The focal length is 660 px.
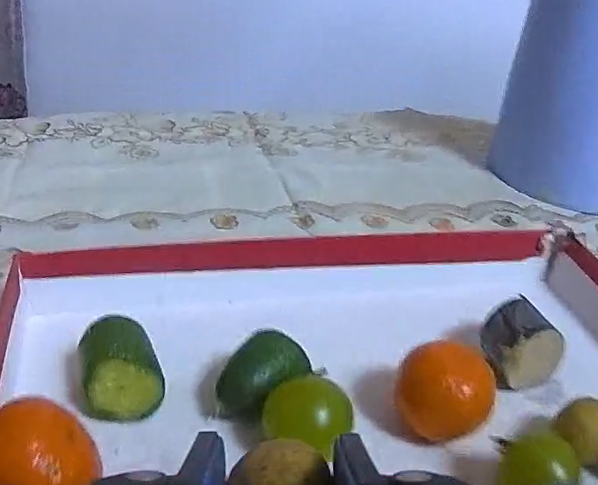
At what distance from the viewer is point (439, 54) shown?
110.9 cm

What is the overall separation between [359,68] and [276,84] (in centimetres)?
15.5

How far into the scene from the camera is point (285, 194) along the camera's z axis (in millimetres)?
485

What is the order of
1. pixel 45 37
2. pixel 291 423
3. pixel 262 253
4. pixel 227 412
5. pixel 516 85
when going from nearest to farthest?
pixel 291 423, pixel 227 412, pixel 262 253, pixel 516 85, pixel 45 37

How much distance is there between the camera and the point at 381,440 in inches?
10.36

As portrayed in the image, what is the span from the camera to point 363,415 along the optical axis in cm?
27.5

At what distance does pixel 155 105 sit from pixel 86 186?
812 millimetres

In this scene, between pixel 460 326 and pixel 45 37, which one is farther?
pixel 45 37

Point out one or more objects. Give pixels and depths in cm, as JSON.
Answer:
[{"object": "red tray", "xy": [267, 251], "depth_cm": 34.2}]

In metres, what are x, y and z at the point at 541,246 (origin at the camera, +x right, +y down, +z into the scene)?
(0.149, 0.001, 0.386)

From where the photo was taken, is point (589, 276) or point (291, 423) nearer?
point (291, 423)

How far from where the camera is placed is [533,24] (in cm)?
52.0

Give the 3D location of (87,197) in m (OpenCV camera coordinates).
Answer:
(-0.151, -0.034, 0.455)

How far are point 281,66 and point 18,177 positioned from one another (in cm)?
76.7

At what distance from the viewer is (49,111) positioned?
1.281m

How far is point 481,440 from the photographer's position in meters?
0.267

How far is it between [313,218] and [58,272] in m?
0.187

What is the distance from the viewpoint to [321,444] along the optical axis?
231 mm
